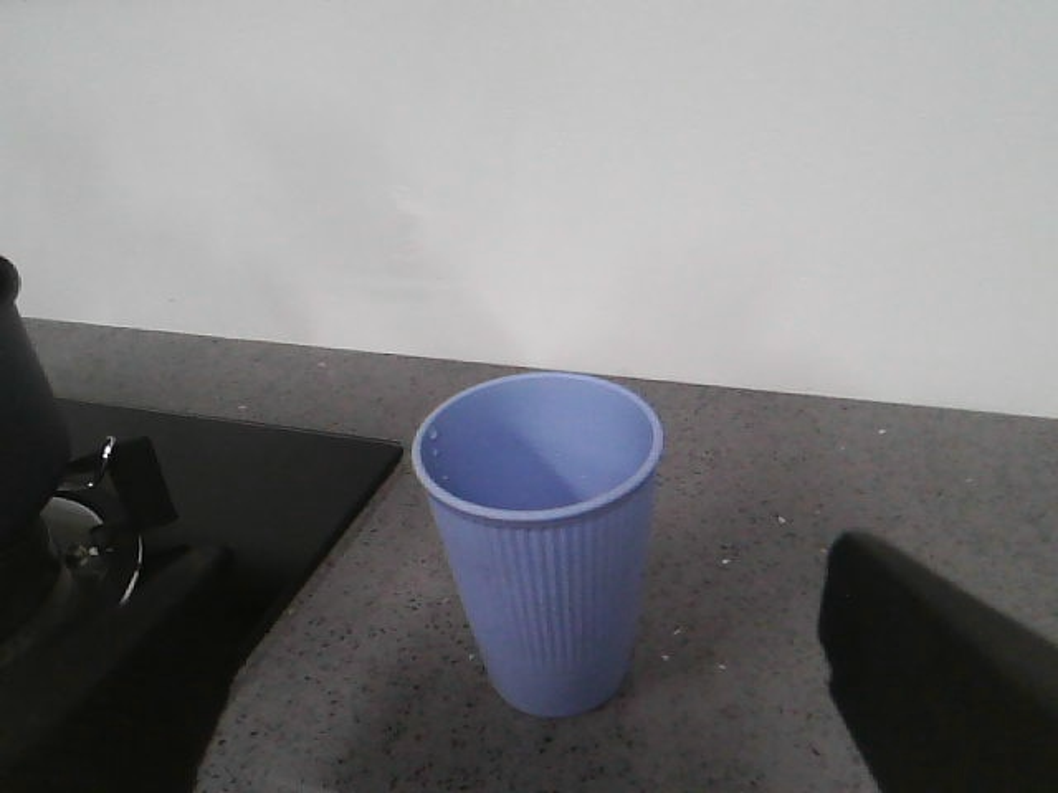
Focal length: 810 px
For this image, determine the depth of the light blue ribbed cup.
309 mm.
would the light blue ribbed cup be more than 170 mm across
Nope.
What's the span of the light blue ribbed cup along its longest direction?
118 mm.
